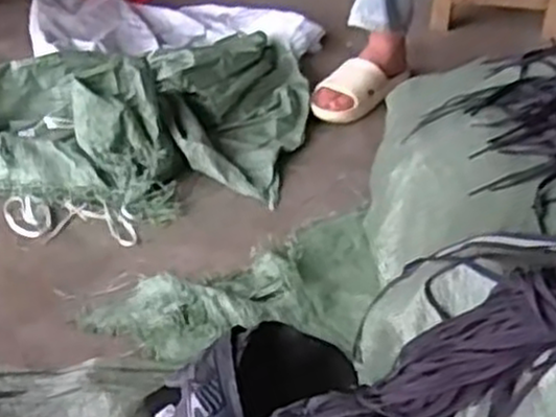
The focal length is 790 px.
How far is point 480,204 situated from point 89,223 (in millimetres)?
734

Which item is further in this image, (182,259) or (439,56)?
(439,56)

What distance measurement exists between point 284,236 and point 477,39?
99.2 centimetres

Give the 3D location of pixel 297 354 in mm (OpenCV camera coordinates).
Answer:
(23, 185, 998)

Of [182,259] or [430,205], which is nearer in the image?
[430,205]

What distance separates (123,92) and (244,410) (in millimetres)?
730

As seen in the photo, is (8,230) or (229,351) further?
(8,230)

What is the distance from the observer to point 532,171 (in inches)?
36.21

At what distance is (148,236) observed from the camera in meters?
1.350

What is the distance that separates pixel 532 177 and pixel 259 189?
0.619 m

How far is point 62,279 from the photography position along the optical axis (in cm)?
123.5

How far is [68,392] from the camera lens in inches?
39.52

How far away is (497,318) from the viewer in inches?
29.35

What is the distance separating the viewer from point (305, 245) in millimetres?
1312

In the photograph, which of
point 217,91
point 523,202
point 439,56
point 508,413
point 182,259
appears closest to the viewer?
point 508,413

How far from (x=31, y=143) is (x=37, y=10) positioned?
1.781ft

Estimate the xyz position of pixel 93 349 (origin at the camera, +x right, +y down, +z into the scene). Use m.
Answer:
(-0.269, 0.205, 1.112)

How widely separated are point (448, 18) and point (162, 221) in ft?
3.372

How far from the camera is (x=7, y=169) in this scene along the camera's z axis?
4.683 ft

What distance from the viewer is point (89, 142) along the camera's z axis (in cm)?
142.2

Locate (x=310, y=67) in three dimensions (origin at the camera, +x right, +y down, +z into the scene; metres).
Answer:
(0.070, -0.336, 1.979)

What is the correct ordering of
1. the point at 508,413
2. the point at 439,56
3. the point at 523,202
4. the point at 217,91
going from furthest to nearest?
the point at 439,56 > the point at 217,91 > the point at 523,202 > the point at 508,413

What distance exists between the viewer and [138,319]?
113.4 centimetres
